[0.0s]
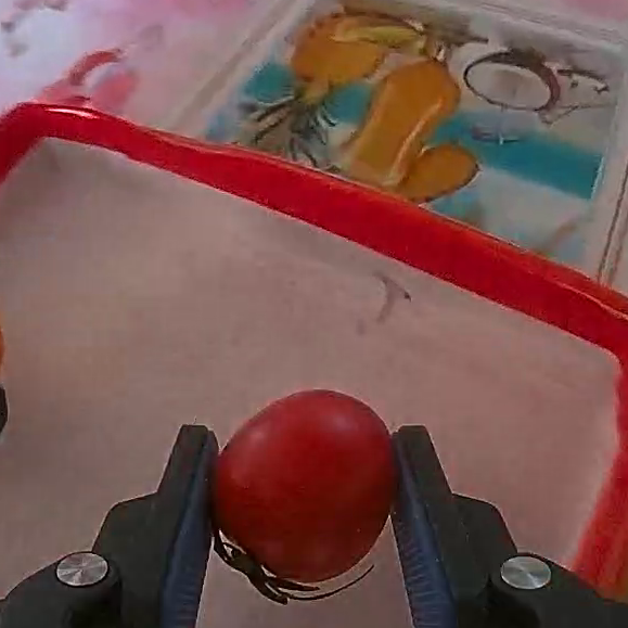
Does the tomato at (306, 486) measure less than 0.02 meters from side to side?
Nope.
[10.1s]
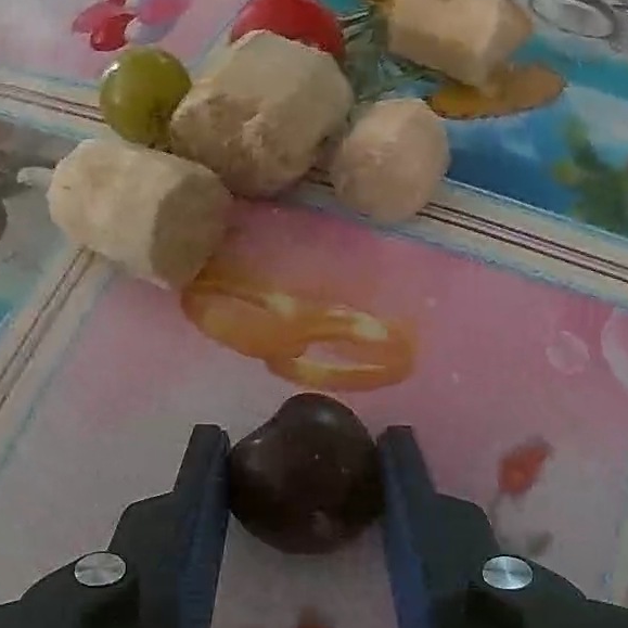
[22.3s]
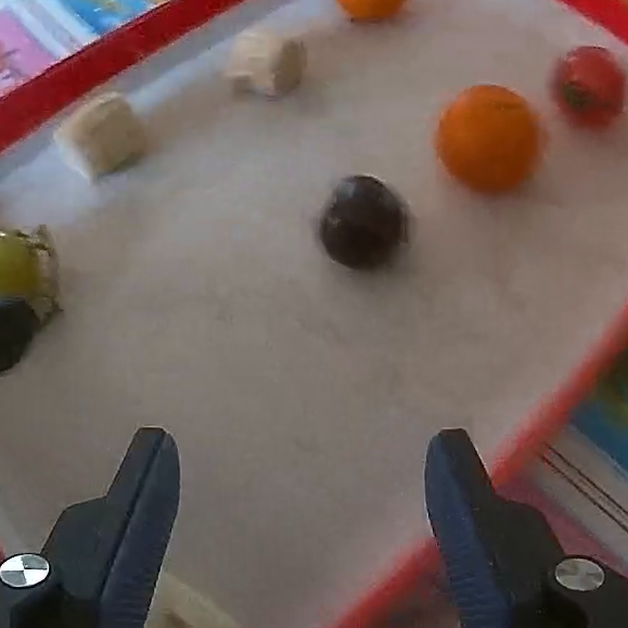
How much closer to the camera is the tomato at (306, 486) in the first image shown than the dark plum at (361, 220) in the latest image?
0.088 meters.
